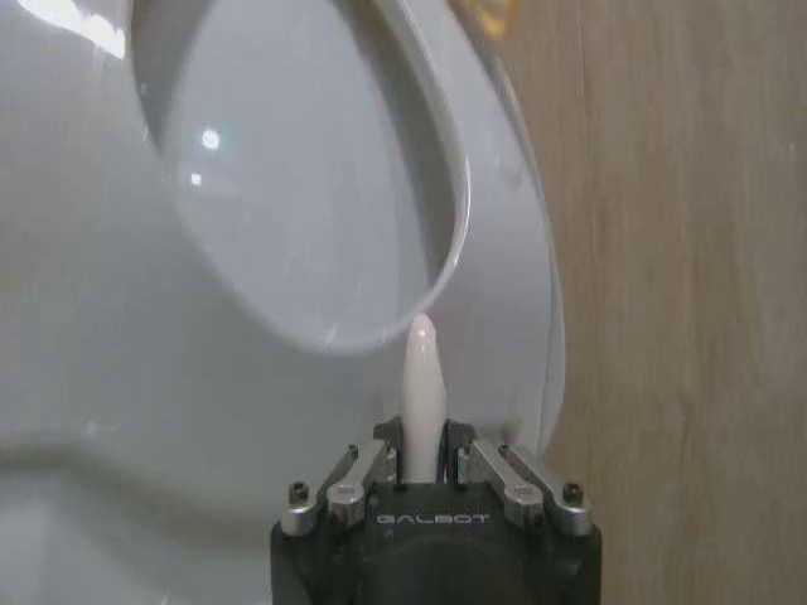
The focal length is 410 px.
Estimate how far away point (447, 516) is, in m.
0.120
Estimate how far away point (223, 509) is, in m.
0.212
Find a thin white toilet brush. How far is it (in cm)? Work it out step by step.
Position in the image: (420, 390)
Edges: (402, 398), (447, 398)
Apparent span = 447 − 402 = 45 px
Physical span ≈ 2.0 cm
Distance = focal length × physical span / apparent span = 410 × 2.0 / 45 = 18.2 cm
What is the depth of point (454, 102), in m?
0.322
